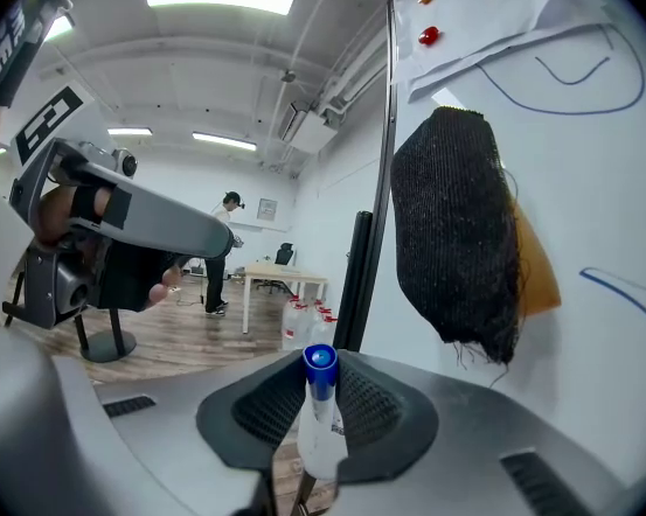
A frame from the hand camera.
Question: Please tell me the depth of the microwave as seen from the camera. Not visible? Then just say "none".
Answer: none

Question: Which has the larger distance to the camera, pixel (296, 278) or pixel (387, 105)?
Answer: Pixel (296, 278).

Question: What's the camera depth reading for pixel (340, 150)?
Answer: 255 cm.

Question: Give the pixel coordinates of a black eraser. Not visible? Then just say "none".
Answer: (456, 224)

